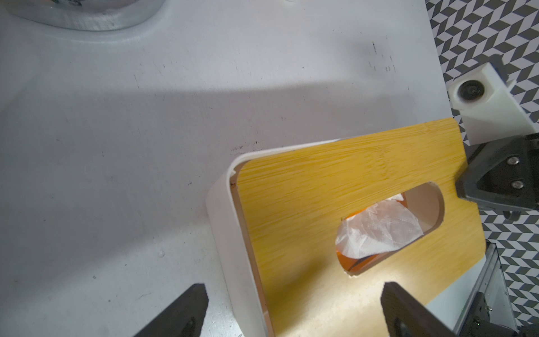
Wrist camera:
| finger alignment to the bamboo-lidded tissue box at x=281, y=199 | left by 2 millimetres; up by 37 millimetres |
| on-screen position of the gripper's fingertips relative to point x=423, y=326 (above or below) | above |
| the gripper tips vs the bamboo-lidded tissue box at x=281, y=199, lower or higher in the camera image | lower |
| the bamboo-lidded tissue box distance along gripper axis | 19 millimetres |
